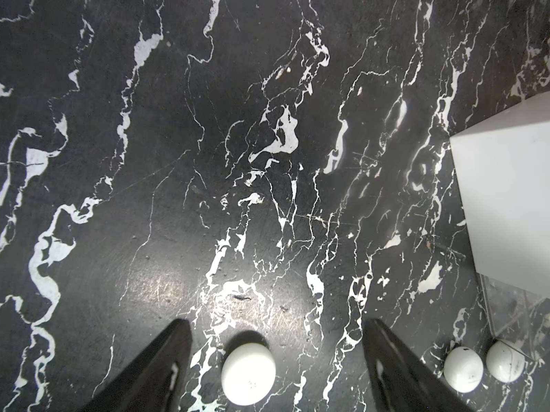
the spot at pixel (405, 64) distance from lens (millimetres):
235
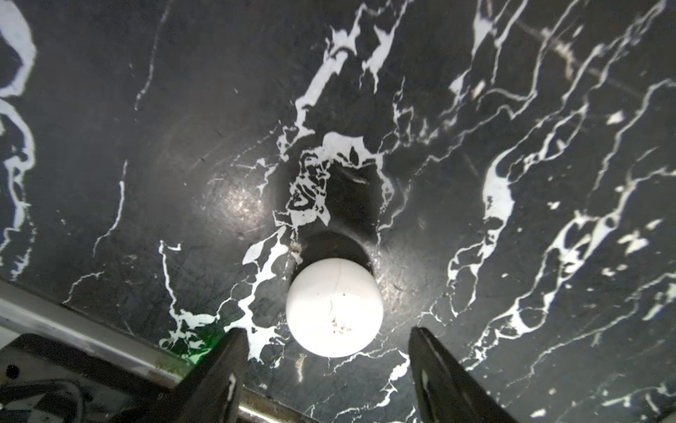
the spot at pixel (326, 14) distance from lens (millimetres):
95
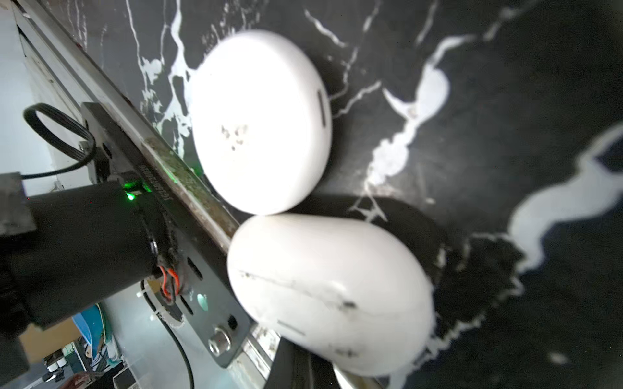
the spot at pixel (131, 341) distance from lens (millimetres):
311
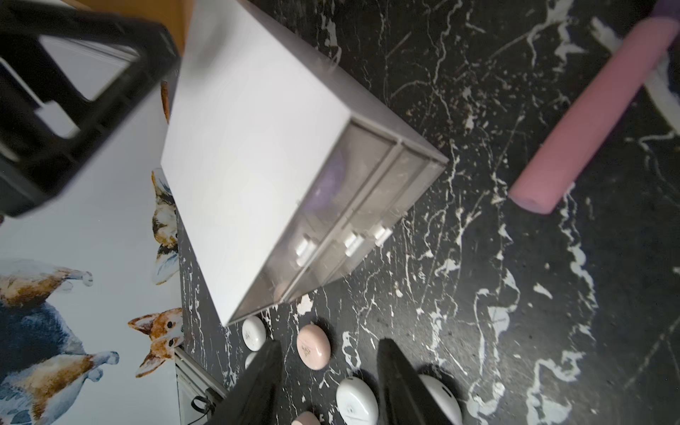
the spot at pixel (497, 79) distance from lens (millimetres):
177
